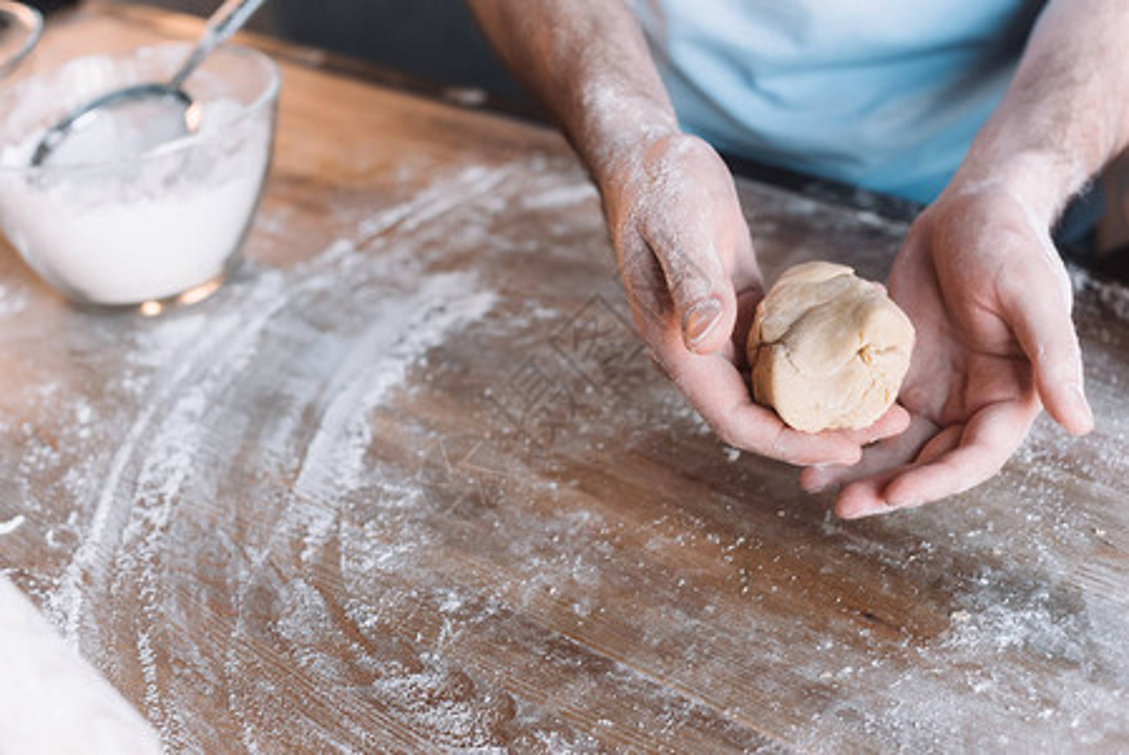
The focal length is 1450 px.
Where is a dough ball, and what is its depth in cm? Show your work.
Location: (828, 348)
Endpoints: (815, 262), (838, 426)
Span in the image = √((838 - 815)² + (426 - 262)²) = 166 px
True span ≈ 7.5 cm
Distance = focal length × true span / span in the image = 1450 × 7.5 / 166 = 65.5 cm
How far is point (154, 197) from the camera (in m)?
0.77
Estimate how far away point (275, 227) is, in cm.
90.0
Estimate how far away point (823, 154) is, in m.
0.91
